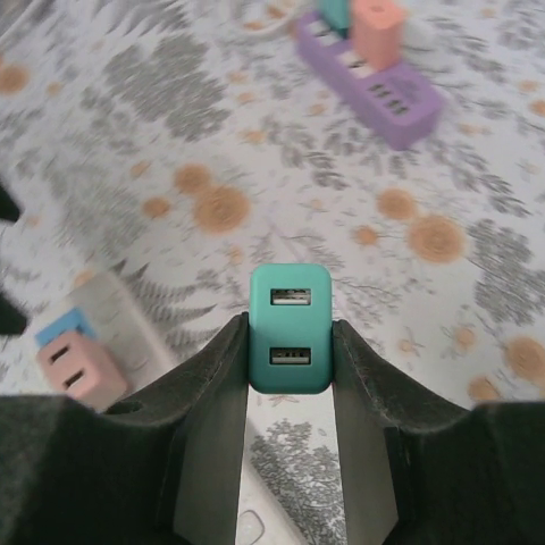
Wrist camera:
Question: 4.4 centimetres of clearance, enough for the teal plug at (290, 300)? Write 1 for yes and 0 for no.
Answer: 1

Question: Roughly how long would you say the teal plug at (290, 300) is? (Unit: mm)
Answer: Maybe 38 millimetres.

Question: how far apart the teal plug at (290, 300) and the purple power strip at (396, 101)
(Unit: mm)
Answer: Roughly 281 millimetres.

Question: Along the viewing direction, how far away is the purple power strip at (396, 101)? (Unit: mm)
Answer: That's 360 millimetres.

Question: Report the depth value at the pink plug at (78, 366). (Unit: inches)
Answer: I'd estimate 9.6 inches.

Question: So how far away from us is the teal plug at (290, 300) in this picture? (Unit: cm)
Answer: About 13.6 centimetres from the camera.

